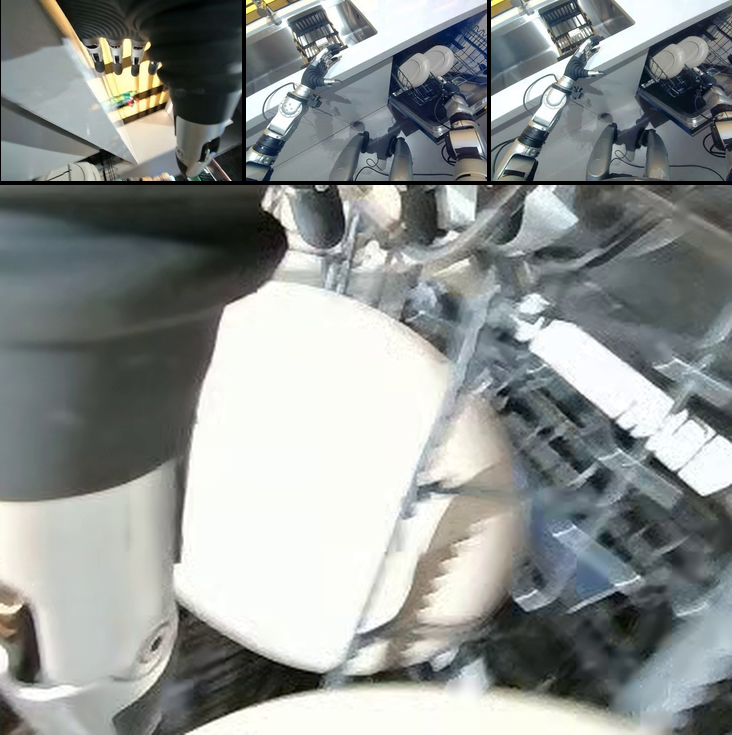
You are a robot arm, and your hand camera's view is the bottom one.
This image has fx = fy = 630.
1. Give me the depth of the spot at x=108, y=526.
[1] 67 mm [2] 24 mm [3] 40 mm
1
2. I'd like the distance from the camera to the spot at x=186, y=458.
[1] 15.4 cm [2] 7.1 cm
2
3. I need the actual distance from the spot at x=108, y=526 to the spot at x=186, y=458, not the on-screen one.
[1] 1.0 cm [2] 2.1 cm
1
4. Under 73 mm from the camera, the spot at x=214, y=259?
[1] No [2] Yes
2
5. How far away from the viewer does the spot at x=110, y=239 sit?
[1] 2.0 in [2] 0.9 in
1
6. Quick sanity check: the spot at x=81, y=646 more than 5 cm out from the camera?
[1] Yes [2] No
1
